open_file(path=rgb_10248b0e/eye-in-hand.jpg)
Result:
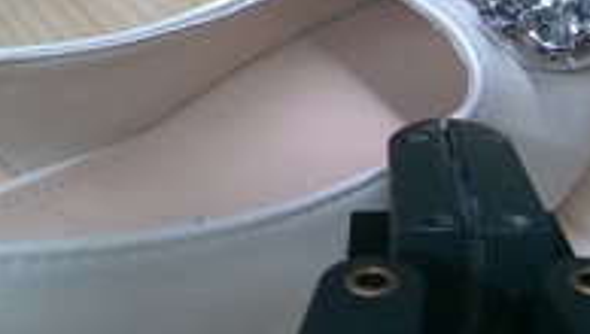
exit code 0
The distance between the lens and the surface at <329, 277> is 74 mm.
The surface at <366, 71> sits 159 mm from the camera.
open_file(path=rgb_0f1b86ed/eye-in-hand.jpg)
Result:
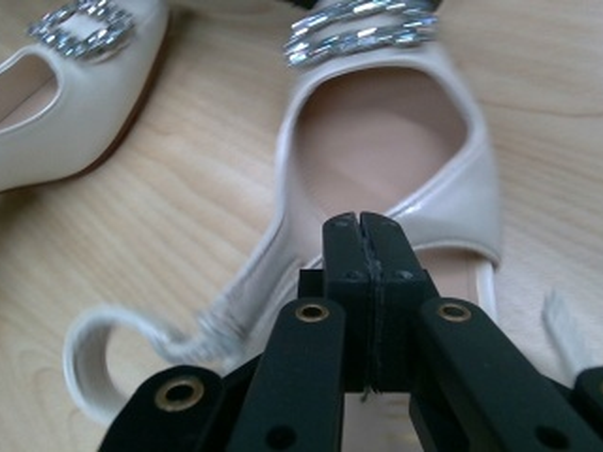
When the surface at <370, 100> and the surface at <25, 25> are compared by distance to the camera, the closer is the surface at <370, 100>.
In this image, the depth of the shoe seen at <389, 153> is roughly 172 mm.
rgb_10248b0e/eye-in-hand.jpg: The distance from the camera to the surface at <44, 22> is 213 mm.
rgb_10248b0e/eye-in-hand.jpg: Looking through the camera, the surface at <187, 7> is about 195 mm away.
